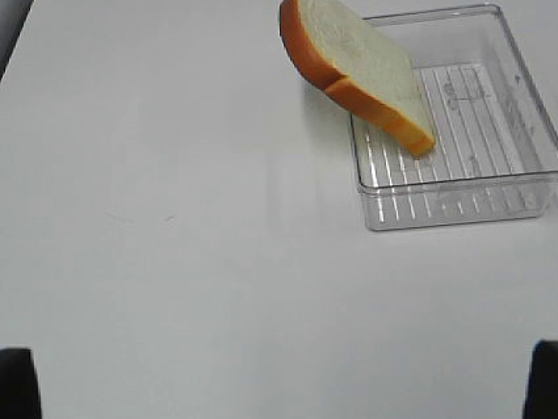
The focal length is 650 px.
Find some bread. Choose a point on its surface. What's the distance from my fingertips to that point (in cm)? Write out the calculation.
Where the fingertips would meet: at (280, 389), depth ≈ 12.1 cm
Bread: at (340, 54), depth ≈ 44.1 cm
Forward = object depth - fingertip depth = 44.1 - 12.1 = 32.0 cm
Right of the fingertips ≈ 4.1 cm
Down from the fingertips ≈ -14.4 cm
Straight-line distance = √(forward² + right² + down²) = √(32.0² + 4.1² + (-14.4)²) = 35.3 cm
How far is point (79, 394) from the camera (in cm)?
38.7
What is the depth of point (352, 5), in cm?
62.2
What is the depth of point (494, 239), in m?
0.435
